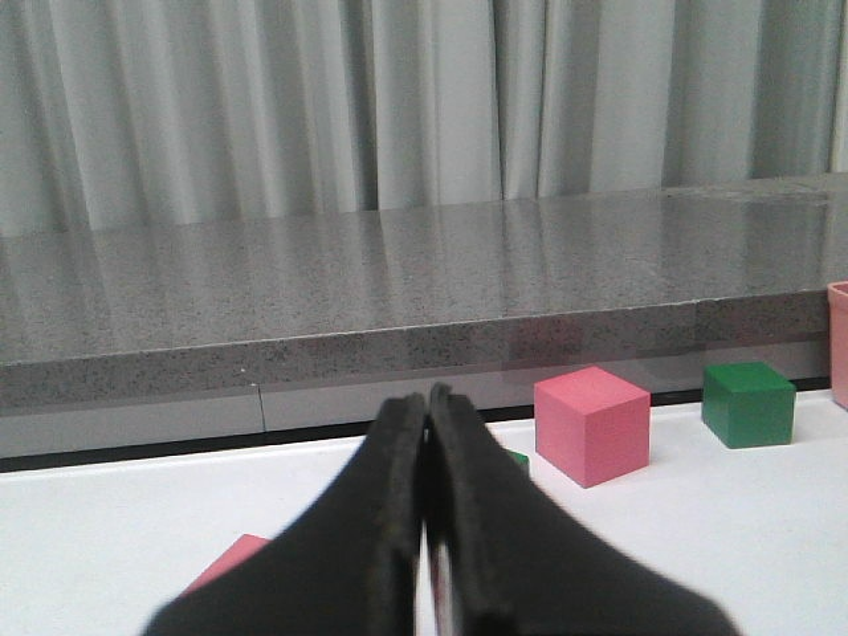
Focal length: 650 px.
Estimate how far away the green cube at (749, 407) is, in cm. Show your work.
Real size ≈ 6.6 cm
Opposite edges: (749, 363), (749, 447)
Size in pixels = 447 - 363 = 84 px
Depth = focal length · real size / size in pixels = 650 · 6.6 / 84 = 51.1 cm
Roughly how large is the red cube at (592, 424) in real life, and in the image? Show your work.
Real size ≈ 9.2 cm
Opposite edges: (592, 367), (592, 485)
Size in pixels = 485 - 367 = 118 px
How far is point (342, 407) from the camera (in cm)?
55.7
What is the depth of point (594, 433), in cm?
45.6
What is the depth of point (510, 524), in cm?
7.3
